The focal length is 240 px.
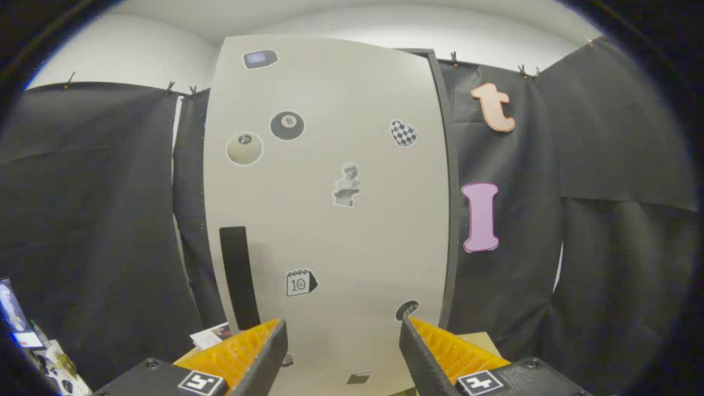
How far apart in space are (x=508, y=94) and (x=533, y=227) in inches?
28.84

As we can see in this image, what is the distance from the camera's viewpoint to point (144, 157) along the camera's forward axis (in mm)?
843

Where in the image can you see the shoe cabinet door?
(331, 217)

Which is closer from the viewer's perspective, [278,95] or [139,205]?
[278,95]

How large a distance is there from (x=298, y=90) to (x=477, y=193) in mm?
867

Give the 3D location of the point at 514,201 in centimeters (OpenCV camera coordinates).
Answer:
(70.7, -1.0, 87.6)

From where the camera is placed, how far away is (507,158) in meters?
0.89

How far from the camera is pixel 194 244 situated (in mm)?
972

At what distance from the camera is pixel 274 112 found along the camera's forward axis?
0.887 ft

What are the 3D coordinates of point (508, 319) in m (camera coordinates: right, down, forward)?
(0.787, 0.637, 0.840)

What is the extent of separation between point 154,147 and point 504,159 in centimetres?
165.8

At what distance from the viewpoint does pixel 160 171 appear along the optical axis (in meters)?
0.93

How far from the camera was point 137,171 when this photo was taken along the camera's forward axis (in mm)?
807

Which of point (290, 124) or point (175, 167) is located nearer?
point (290, 124)

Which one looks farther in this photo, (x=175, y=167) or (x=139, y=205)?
(x=175, y=167)

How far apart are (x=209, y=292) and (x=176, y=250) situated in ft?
0.97

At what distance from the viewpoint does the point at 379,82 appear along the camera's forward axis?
1.123 ft

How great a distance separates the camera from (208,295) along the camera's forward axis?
0.95 meters
